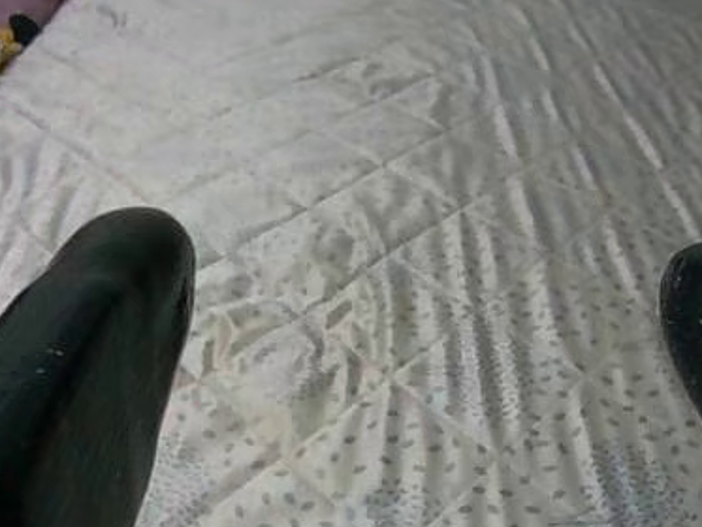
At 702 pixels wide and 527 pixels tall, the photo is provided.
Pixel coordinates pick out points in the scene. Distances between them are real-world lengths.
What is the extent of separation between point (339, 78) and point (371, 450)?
19.48 inches

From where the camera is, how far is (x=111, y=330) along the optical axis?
76 millimetres

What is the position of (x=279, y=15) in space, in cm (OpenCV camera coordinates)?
(-9.4, -32.4, 99.3)

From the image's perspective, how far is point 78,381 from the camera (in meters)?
0.069

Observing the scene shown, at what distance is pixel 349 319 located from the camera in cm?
59.2

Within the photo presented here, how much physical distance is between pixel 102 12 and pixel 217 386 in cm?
66.1

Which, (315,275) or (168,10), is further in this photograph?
(168,10)

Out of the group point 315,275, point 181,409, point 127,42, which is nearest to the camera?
point 181,409

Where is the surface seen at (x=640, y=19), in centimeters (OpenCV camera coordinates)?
(38.8, -32.6, 99.0)

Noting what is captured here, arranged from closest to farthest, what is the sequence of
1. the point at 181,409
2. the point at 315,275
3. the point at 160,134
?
1. the point at 181,409
2. the point at 315,275
3. the point at 160,134

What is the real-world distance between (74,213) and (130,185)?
5.8 cm

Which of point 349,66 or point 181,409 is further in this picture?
point 349,66

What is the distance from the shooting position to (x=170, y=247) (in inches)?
3.83

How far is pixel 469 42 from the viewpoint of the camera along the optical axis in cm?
93.4

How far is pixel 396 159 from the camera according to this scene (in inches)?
29.52

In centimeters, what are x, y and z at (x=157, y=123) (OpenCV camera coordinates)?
(-20.2, -14.6, 80.2)

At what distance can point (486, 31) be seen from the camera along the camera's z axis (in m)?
0.962

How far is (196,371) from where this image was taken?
1.830 feet

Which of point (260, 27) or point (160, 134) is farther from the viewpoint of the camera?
point (260, 27)

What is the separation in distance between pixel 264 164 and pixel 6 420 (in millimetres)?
692

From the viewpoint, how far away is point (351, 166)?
0.740 m

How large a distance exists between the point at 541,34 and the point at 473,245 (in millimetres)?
433

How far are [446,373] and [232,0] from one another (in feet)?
2.251
